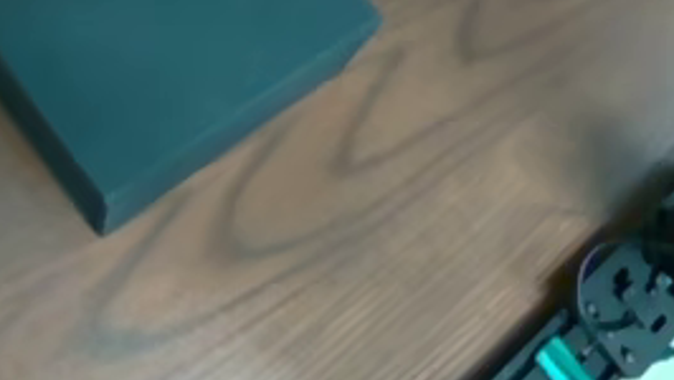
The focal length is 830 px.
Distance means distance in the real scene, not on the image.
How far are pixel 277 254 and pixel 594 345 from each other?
21.9 centimetres

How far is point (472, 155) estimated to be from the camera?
0.595 metres

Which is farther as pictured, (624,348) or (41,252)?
(624,348)

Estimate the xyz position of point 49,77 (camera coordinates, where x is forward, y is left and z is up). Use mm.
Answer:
(424, 151, 59)

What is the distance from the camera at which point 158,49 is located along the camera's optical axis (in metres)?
0.448

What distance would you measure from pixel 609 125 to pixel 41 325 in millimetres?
433

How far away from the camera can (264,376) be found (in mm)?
507

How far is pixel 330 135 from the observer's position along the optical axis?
0.561m

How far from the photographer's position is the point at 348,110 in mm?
570

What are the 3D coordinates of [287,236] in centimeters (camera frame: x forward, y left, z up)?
(53.3, 3.2, -2.9)

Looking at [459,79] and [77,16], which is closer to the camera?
[77,16]

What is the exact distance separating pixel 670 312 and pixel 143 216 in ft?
1.184

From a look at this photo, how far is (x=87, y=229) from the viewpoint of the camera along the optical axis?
493 millimetres

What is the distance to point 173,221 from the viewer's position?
1.677 ft

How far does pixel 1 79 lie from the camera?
444 millimetres

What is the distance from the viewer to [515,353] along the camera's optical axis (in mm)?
564

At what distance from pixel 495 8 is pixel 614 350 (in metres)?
0.265

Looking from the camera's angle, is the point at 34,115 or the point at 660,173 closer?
the point at 34,115

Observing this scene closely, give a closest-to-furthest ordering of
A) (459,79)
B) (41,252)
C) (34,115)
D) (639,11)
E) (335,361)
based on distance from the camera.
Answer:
(34,115)
(41,252)
(335,361)
(459,79)
(639,11)

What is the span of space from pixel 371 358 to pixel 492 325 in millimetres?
91

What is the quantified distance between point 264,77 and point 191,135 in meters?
0.056

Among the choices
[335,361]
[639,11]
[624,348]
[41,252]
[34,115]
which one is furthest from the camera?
[639,11]

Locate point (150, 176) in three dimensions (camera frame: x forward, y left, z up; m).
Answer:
(0.432, 0.098, 0.008)
